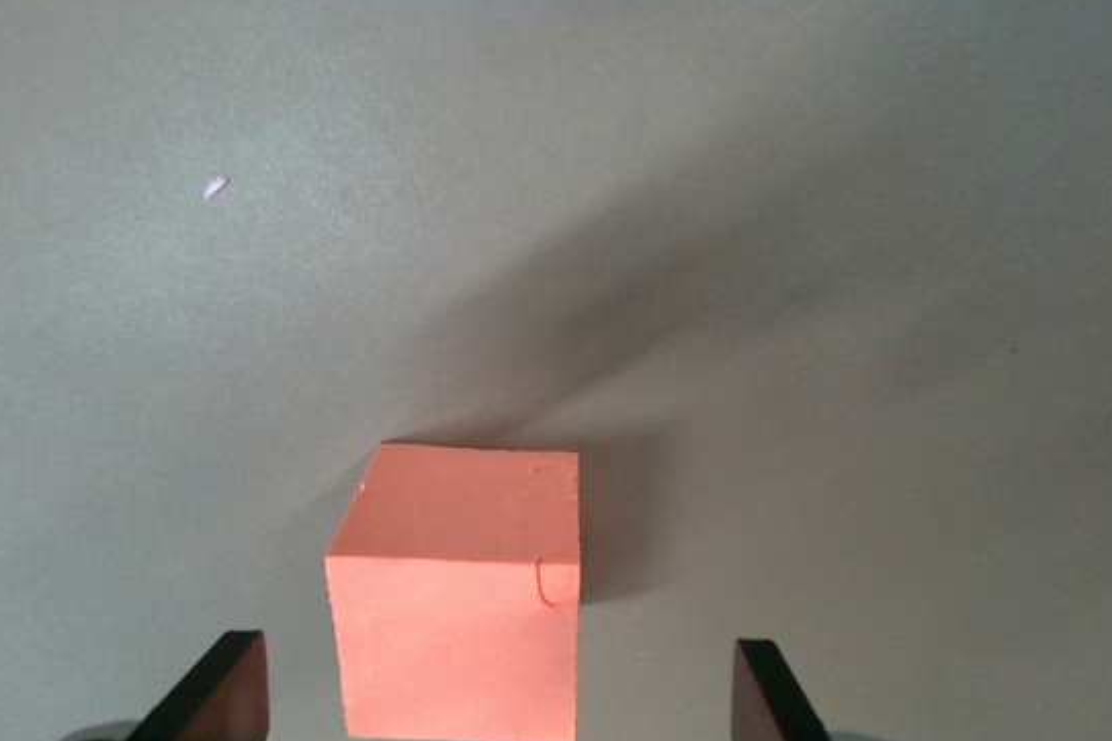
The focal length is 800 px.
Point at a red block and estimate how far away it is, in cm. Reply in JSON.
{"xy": [455, 549], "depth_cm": 19.7}
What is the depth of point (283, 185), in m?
0.22
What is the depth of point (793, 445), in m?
0.24
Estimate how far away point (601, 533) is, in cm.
25.6
